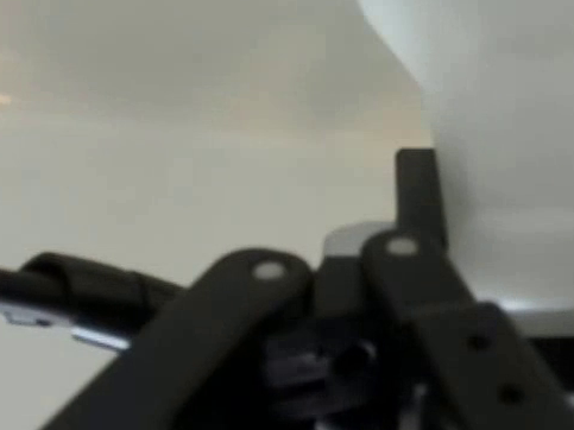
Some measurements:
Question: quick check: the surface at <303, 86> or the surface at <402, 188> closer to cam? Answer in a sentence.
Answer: The nearer one is the surface at <402, 188>.

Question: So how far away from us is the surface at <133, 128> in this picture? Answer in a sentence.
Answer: The depth is 0.383 m.

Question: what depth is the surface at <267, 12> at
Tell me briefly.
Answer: About 0.338 m from the camera.

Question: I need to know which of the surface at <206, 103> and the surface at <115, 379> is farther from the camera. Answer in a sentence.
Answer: The farther one is the surface at <206, 103>.

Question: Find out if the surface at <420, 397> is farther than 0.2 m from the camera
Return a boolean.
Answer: False

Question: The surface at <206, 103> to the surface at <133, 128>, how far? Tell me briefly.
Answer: ~0.033 m

